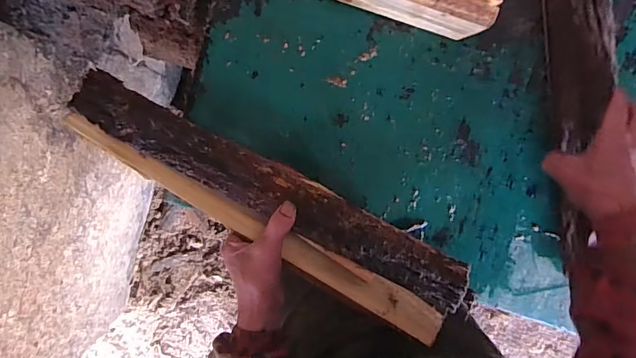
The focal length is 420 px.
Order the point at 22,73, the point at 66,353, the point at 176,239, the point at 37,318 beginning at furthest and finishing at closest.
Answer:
the point at 176,239 > the point at 66,353 > the point at 37,318 > the point at 22,73

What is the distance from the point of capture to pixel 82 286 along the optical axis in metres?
0.88

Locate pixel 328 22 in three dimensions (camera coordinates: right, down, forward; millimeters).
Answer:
(10, -182, 516)

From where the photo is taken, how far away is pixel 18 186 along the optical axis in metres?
0.56

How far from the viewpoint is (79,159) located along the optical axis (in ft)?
2.39

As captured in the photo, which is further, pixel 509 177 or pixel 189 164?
pixel 509 177

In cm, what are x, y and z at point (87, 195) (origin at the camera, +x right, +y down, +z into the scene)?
(-46.2, 3.2, 80.5)

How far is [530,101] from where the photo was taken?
54.8cm

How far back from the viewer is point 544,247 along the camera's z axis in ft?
1.85

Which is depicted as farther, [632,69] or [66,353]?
[66,353]

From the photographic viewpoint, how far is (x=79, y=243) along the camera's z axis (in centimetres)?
81.6

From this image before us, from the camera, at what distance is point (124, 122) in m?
0.47

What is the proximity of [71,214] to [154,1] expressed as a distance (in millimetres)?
460

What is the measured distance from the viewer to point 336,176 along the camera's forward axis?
0.53m

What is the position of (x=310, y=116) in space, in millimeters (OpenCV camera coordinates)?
(-12, -75, 524)

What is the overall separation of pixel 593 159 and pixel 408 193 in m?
0.19

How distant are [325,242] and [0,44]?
1.441ft

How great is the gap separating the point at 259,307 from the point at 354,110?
258mm

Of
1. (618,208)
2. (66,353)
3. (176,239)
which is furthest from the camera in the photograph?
(176,239)

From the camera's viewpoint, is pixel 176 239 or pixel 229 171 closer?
pixel 229 171

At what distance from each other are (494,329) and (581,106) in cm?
112.6

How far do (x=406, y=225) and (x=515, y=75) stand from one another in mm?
219

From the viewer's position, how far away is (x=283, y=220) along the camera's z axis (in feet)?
1.54
